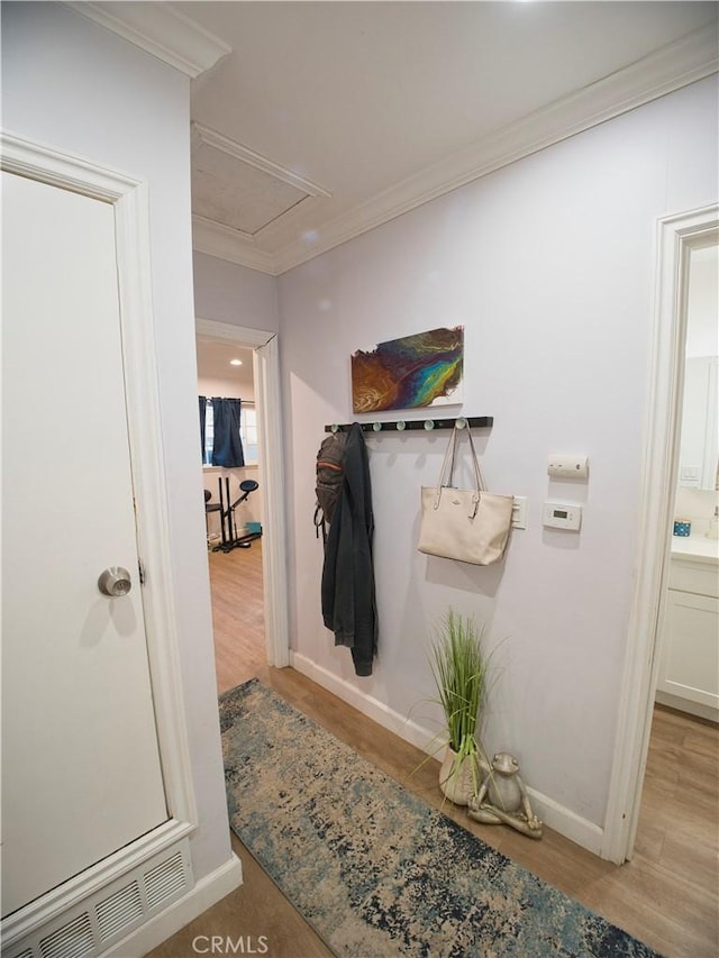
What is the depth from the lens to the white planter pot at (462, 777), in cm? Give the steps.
Edge pixels: (460, 753), (460, 807)
Real size parallel to the image plane ≈ 21.7 cm
Size in the image = 807 - 753 = 54 px
Focal length ≈ 390 px
Distance = focal length · real size / size in the image = 390 · 21.7 / 54 = 156.7 cm
